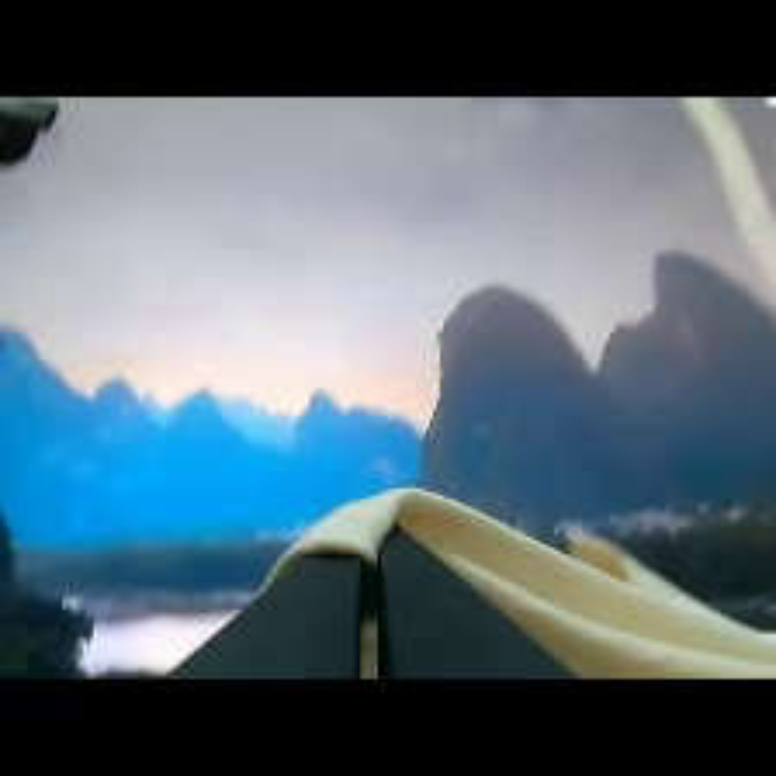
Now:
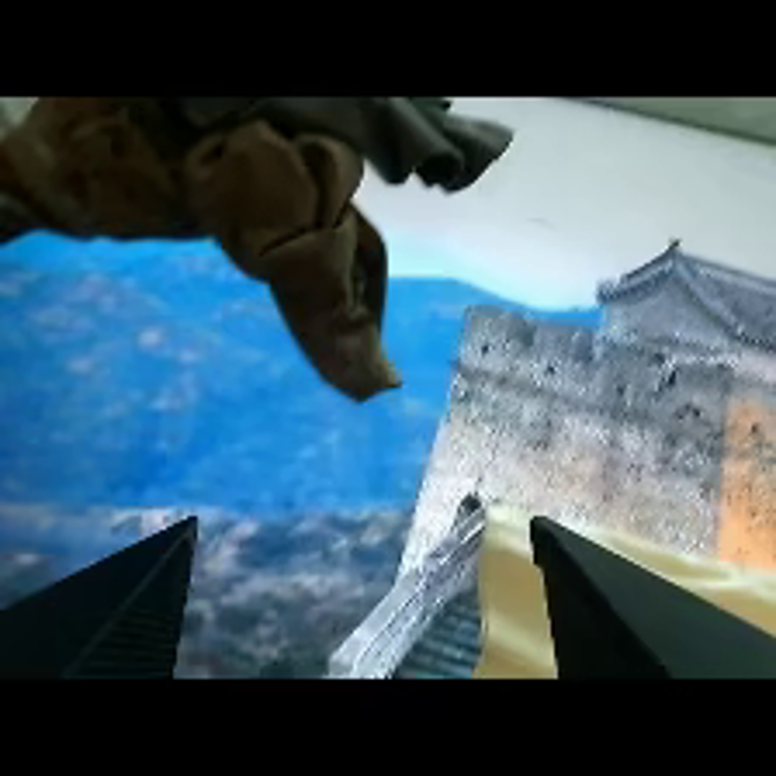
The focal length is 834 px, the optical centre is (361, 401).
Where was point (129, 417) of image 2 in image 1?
out of view
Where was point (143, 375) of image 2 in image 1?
out of view
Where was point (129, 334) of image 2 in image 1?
out of view
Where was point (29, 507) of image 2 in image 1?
out of view
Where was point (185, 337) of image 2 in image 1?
out of view
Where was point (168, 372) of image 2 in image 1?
out of view
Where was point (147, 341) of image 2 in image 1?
out of view
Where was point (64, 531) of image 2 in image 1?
out of view
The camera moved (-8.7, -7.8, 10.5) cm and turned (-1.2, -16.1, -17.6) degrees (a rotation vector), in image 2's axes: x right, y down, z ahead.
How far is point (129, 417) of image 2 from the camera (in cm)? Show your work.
In image 1: out of view, so can't triangulate
Estimated depth ~ 59.3 cm
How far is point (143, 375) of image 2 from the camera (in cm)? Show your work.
In image 1: out of view, so can't triangulate
Estimated depth ~ 60.7 cm
